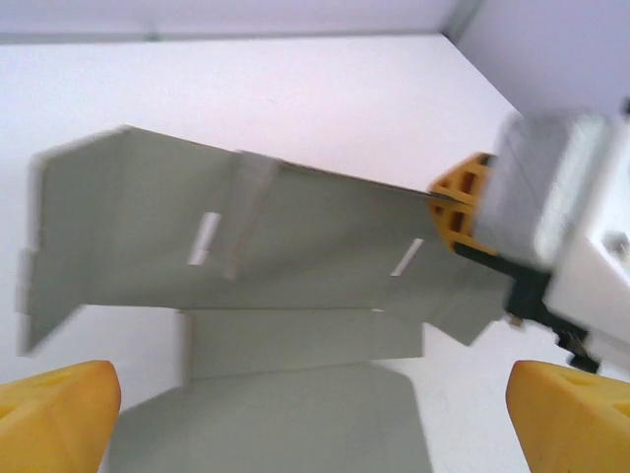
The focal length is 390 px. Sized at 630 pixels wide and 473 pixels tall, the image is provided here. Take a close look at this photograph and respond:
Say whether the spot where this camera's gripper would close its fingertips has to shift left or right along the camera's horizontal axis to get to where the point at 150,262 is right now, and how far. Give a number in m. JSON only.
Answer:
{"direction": "left", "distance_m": 0.078}

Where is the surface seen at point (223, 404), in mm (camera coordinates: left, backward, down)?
(59, -259, 113)

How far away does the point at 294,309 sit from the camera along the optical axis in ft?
0.864

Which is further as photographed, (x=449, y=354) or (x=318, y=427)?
(x=449, y=354)

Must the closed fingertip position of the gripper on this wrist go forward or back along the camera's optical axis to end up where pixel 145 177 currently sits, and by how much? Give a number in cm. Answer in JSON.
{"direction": "forward", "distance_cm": 6.0}

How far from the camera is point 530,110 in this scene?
63.2cm

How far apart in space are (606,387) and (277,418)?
8.94 inches

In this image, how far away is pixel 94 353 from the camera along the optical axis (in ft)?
0.829

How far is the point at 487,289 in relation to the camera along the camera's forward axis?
23.7 cm

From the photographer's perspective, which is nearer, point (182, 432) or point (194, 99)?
point (182, 432)

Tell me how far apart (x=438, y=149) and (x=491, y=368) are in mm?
275

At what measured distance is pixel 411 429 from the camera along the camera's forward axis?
11.35 inches

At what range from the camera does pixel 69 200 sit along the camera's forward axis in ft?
0.441

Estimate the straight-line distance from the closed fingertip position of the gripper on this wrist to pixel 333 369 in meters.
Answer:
0.214

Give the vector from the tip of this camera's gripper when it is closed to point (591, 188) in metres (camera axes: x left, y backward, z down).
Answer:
(-0.072, -0.008, -0.047)

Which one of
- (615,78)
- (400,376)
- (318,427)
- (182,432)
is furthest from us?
(615,78)

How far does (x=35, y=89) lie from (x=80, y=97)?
37 mm

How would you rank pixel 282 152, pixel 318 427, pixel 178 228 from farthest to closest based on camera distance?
pixel 282 152 → pixel 318 427 → pixel 178 228

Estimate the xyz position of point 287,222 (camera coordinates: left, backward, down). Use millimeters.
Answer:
(11, -185, -7)

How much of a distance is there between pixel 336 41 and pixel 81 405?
0.589m

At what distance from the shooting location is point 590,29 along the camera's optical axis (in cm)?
53.8

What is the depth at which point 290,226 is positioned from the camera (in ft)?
0.616

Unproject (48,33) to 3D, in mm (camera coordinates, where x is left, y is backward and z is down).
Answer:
(277, -404, -214)

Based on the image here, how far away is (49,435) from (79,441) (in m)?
0.010

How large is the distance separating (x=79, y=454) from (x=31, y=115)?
361mm

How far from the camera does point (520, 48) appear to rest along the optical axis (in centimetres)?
62.1

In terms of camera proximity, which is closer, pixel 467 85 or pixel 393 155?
pixel 393 155
